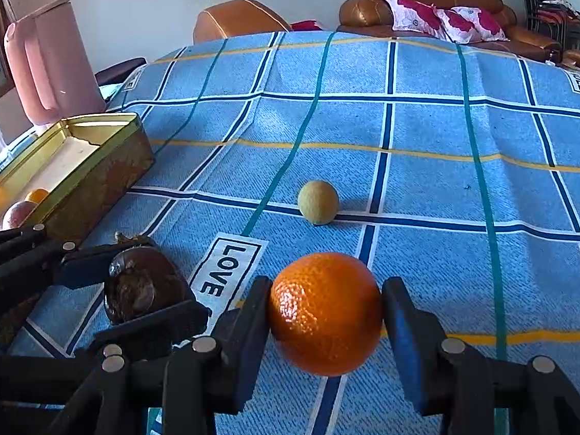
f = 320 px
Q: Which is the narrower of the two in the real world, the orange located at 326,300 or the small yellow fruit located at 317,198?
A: small yellow fruit
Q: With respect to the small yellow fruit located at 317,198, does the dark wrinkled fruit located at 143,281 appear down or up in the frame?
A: down
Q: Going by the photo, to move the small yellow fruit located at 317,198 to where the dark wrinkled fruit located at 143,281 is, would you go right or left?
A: left
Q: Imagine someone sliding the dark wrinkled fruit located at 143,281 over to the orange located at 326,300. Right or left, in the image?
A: right
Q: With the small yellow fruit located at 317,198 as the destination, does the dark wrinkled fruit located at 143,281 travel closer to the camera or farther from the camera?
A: farther
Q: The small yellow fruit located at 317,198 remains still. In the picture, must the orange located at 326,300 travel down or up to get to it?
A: up
